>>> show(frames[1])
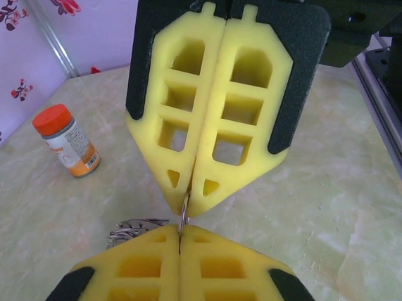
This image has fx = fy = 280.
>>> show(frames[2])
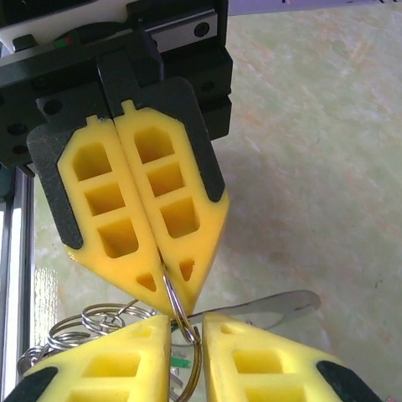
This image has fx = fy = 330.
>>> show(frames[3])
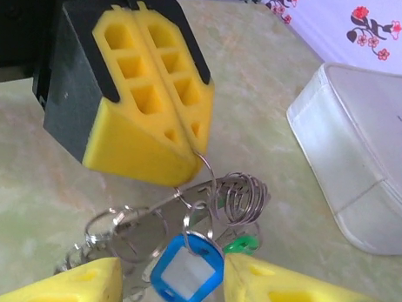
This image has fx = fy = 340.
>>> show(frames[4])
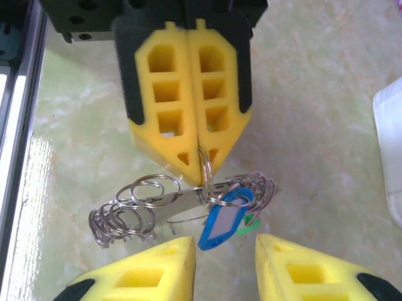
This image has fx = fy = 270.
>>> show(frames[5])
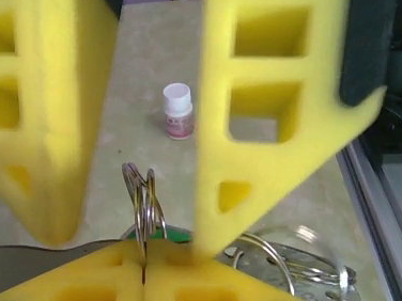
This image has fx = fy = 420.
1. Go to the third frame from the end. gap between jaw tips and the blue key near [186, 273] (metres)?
0.028 metres
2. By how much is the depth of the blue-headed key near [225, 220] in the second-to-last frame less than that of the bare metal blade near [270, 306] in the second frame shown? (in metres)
0.191 metres
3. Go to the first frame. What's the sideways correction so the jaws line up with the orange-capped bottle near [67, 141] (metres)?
left: 0.162 metres
